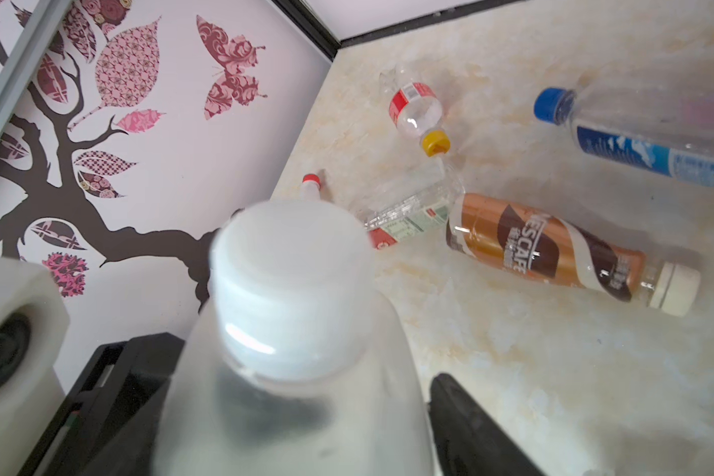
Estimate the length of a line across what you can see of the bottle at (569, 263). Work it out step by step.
Real size ≈ 4.3 cm
Edges: (562, 284), (581, 229)
Apparent size = √((581 − 562)² + (284 − 229)²) = 58 px
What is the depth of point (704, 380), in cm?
22.2
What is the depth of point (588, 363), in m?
0.265
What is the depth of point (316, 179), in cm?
60.0
